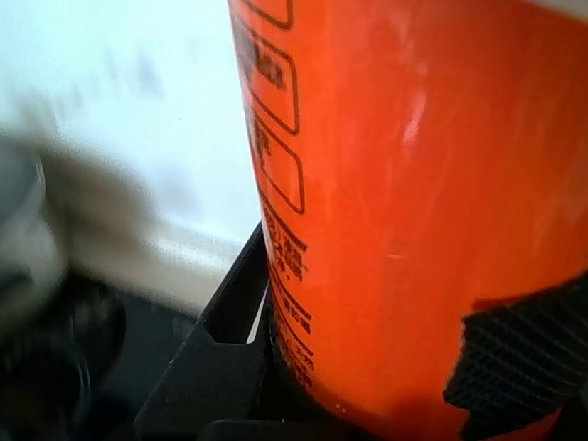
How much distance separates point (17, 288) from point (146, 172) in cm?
15.5

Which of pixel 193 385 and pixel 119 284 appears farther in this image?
pixel 119 284

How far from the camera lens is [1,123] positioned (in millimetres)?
555

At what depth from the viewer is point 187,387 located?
7.6 centimetres

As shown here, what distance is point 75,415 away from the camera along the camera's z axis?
0.41 m

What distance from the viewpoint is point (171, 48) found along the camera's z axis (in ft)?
1.18

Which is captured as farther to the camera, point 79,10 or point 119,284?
point 119,284

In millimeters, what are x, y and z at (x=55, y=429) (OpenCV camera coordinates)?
(-193, 171, 402)

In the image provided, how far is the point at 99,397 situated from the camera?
419 mm

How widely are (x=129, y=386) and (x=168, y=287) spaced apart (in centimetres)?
11.0

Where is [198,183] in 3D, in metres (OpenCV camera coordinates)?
(-0.086, -0.035, 0.447)

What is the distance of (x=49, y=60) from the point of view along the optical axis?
0.44 metres

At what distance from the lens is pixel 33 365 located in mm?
444

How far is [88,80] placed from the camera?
0.43 metres

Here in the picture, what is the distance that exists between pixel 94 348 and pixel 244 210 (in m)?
0.19

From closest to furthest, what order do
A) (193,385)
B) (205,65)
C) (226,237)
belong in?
(193,385) → (205,65) → (226,237)

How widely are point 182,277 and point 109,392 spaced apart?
13.0 centimetres

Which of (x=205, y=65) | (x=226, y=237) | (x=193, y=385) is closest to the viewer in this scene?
(x=193, y=385)

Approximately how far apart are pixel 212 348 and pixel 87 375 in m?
0.41

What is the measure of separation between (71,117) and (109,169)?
0.194 ft

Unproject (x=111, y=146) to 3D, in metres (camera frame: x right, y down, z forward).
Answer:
(-0.173, -0.071, 0.476)

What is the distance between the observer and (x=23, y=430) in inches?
15.88

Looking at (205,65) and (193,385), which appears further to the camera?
(205,65)
